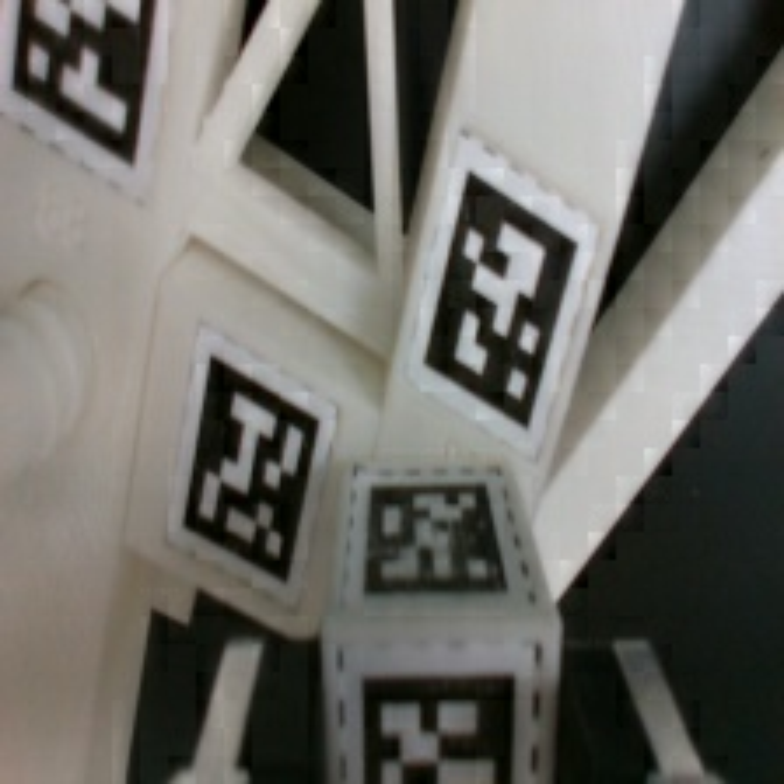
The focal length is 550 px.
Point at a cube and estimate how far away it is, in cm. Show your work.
Location: (442, 645)
Edges: (327, 624), (558, 624)
Apparent span = 558 − 327 = 231 px
Real span ≈ 2.8 cm
Depth = focal length × real span ÷ apparent span = 550 × 2.8 ÷ 231 = 6.7 cm
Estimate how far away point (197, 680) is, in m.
0.225
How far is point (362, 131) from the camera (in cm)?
18.6
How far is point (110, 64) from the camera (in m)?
0.084
